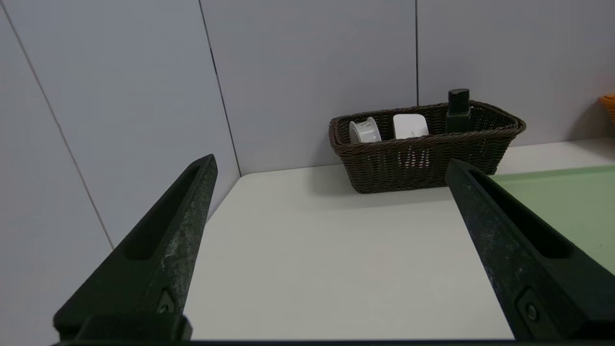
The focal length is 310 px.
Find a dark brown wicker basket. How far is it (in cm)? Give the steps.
Location: (391, 165)
Edge pixels: (339, 156), (515, 136)
Size in pixels = √((515 − 339)² + (156 − 136)²) = 177 px
Physical size ≈ 25.9 cm
Distance = focal length × physical size ÷ size in pixels = 310 × 25.9 ÷ 177 = 45.4 cm
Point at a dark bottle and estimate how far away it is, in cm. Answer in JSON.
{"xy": [458, 116], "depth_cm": 57.1}
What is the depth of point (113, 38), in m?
0.345
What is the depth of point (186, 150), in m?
0.488
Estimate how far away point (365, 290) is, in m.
0.324
